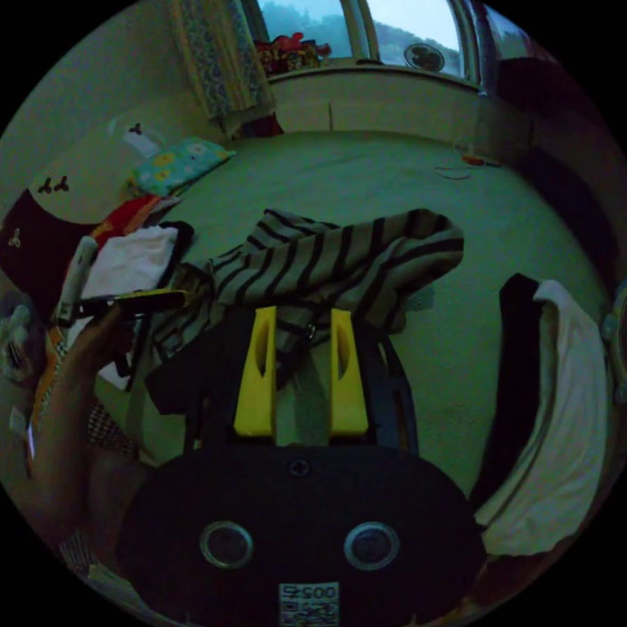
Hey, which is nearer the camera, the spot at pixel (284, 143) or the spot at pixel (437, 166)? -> the spot at pixel (437, 166)
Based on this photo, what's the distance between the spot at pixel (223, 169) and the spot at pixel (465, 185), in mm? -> 1183 mm
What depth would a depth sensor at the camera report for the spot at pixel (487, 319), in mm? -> 270 mm
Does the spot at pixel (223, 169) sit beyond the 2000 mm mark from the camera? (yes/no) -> no
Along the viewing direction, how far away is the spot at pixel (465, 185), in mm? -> 537 mm
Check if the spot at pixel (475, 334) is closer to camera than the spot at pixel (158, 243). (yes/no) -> yes
